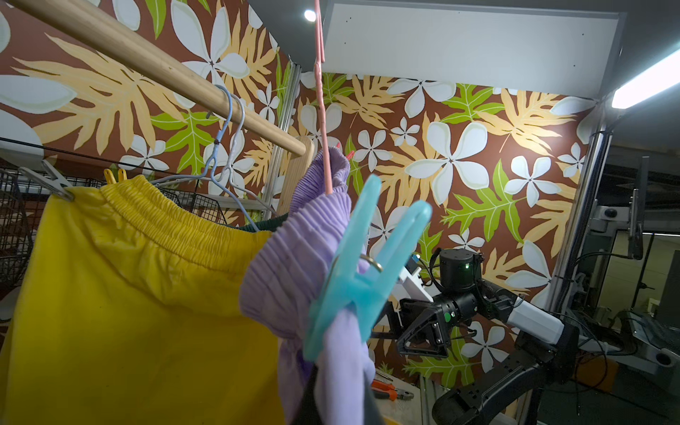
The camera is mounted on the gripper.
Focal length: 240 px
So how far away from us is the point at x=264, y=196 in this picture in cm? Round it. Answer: 99 cm
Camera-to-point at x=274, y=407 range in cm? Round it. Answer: 24 cm
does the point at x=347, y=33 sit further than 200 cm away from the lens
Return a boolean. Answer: False
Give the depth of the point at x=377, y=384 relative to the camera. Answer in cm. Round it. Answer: 71 cm
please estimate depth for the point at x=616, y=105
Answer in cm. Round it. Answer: 61 cm
